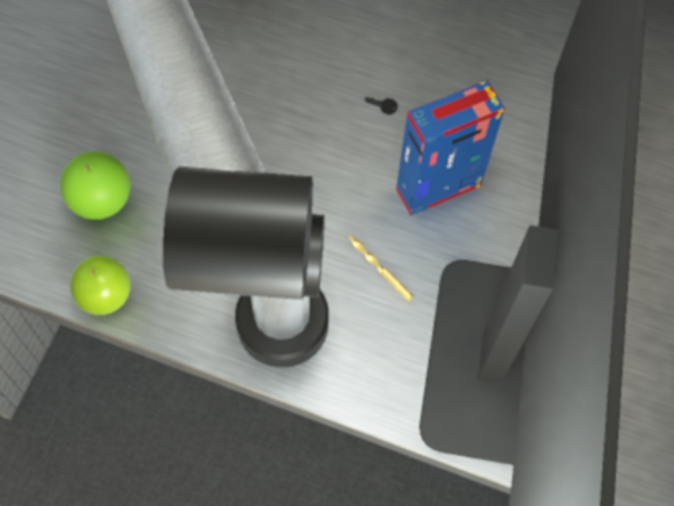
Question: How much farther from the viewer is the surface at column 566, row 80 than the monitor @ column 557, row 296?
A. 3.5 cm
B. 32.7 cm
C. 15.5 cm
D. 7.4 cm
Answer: C

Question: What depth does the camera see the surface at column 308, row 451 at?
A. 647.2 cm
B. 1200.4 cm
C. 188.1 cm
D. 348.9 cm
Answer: C

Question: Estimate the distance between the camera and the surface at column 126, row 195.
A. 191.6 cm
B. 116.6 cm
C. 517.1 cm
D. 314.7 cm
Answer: B

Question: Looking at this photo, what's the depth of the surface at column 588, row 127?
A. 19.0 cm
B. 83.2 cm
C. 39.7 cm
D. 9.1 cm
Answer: B

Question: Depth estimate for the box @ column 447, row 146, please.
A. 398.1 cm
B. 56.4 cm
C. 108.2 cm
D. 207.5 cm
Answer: C

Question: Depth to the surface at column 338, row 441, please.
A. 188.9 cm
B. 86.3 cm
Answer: A

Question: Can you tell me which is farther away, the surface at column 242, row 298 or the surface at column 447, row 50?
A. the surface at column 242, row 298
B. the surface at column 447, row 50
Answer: B

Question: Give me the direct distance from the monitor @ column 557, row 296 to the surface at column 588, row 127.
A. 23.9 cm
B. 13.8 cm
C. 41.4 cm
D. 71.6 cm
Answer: B

